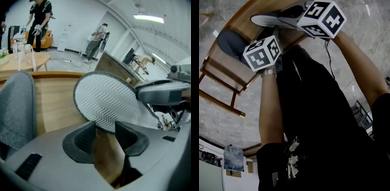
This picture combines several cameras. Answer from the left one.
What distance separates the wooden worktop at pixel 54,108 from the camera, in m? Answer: 0.104 m
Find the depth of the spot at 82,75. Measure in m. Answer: 0.172 m
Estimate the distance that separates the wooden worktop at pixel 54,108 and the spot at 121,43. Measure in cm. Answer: 407.4 cm
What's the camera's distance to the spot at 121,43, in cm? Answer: 232.7 cm
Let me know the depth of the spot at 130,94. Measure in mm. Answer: 88 mm
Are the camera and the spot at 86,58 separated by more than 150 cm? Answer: Yes
